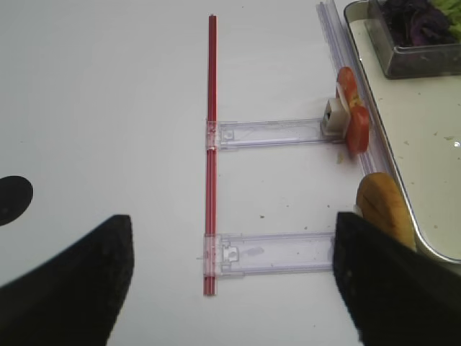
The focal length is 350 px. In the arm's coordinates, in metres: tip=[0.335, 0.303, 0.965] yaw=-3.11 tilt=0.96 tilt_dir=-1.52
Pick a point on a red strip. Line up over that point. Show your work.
Red strip: at (210, 218)
Spot straight below the gripper: (238, 326)
Offset right in the picture ≈ -0.023 m
Offset up in the picture ≈ 0.089 m
Picture right, in the arm's axes = (cos(yaw), sin(yaw)) = (cos(-3.11), sin(-3.11)) = (-1.000, -0.032)
Picture up, in the arm's axes = (-sin(yaw), cos(yaw)) = (0.032, -1.000)
Move = offset right × picture right + offset up × picture up = -0.023 × (-1.000, -0.032) + 0.089 × (0.032, -1.000) = (0.026, -0.088) m
New position = tip + move = (0.335, 0.303) + (0.026, -0.088) = (0.361, 0.215) m
Length of the move = √(0.026² + (-0.088)²) = 0.092 m
Lined up already (within 0.02 m)? 0.092 ≥ 0.02, so no
